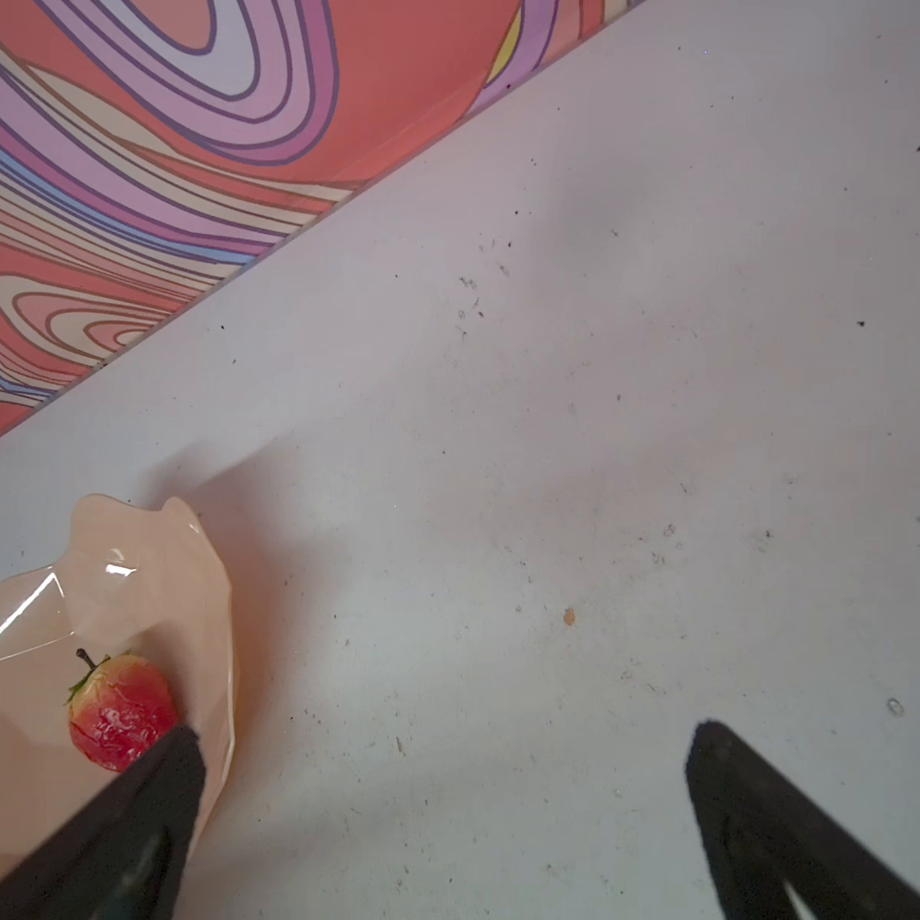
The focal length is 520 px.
Q: Which sideways direction, left or right, would bring the gripper nearer to the red strawberry @ (122, 711) as the camera sees it?
A: left
Q: Does the part of the peach bowl @ (137, 589) fall inside the left half of the frame?
A: yes
Q: With the gripper at the image centre, which of its sides is more likely to bump the peach bowl @ (137, 589), left or right?
A: left
